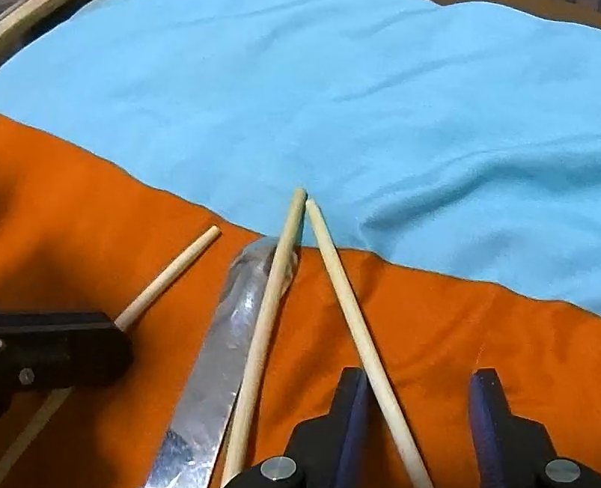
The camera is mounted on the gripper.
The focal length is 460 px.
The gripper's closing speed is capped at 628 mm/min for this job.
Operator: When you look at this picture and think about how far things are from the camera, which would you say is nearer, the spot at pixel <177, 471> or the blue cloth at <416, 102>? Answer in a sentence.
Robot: The spot at pixel <177, 471> is nearer the lens.
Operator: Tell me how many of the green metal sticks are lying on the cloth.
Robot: There are three sticks in view, but they are pale and look wooden rather than green metal.
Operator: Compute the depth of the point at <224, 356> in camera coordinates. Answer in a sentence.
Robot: The depth is 134 millimetres.
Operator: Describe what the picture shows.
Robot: Three pale wooden-looking sticks and a flat silvery object lie on orange and light blue cloth, with black gripper parts at the edges of the view.
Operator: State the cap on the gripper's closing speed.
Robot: 628 mm/min
